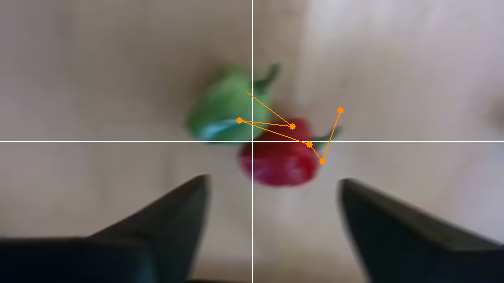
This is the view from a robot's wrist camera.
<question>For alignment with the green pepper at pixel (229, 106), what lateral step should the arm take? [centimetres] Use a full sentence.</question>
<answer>The left-right offset of the green pepper at pixel (229, 106) with respect to the end effector is 1.9 centimeters to the left.</answer>
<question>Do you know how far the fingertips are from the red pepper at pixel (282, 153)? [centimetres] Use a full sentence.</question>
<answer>The red pepper at pixel (282, 153) lies roughly 1.4 centimeters from the fingertips.</answer>
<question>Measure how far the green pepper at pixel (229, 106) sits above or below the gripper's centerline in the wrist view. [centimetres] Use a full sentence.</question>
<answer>The end-effector-frame vertical offset from the gripper line to the green pepper at pixel (229, 106) comes out to 3.5 centimeters up.</answer>
